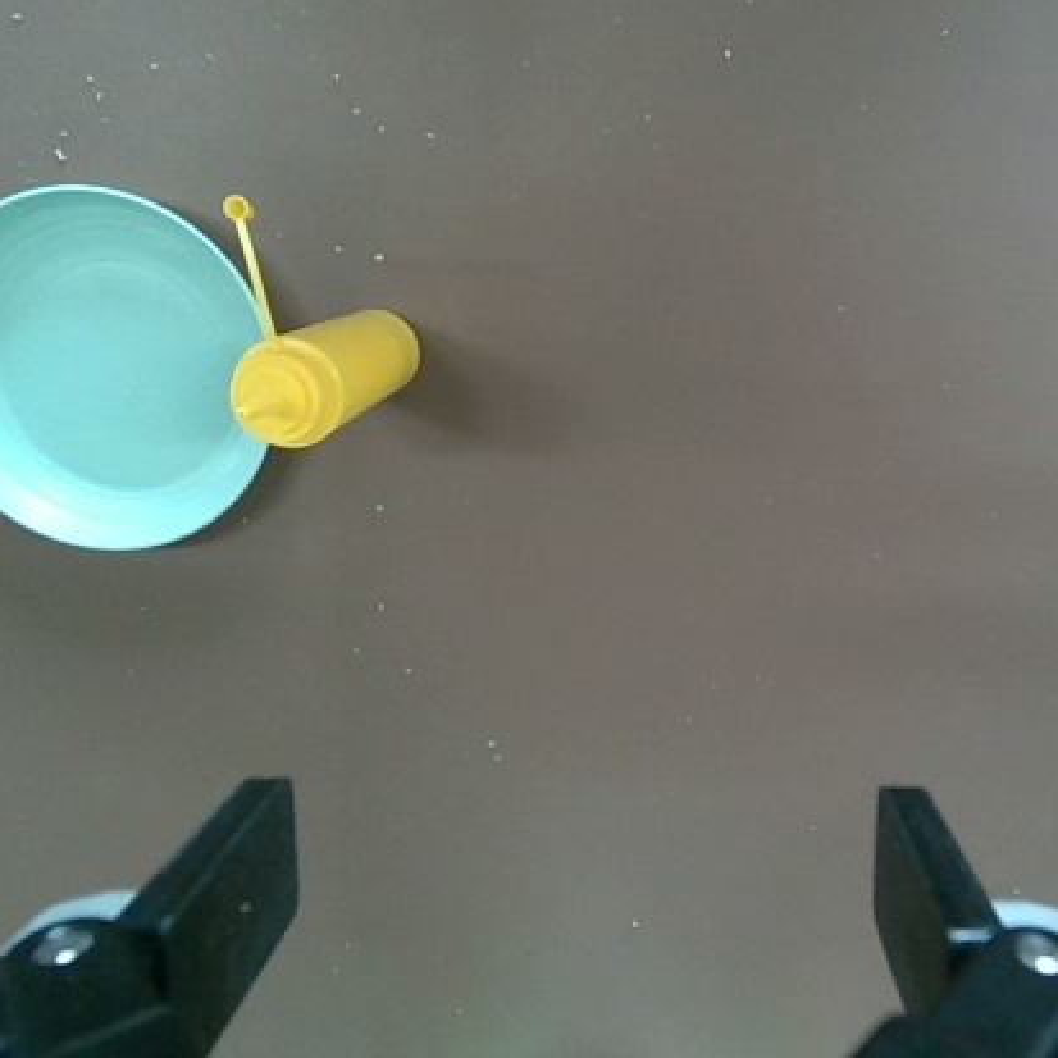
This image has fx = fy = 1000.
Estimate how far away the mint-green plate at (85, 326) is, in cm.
54.3
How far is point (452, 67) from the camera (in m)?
0.52
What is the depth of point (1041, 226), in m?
0.53
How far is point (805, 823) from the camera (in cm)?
60.8
